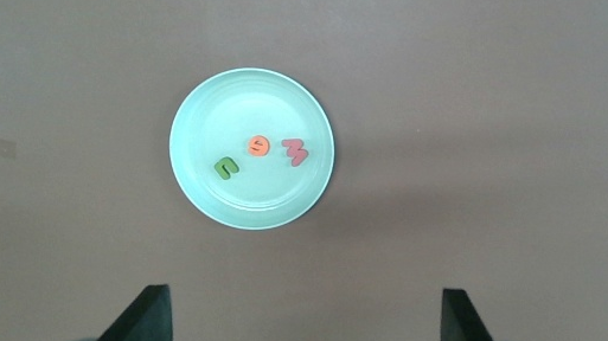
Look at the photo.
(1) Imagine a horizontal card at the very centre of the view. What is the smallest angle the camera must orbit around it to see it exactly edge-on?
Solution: Approx. 76°.
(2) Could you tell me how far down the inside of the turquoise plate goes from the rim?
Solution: Approx. 2.0 centimeters.
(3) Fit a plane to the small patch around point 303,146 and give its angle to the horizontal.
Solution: Approx. 6°.
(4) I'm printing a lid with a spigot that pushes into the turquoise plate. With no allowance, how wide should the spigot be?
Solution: Approx. 18.7 centimeters.
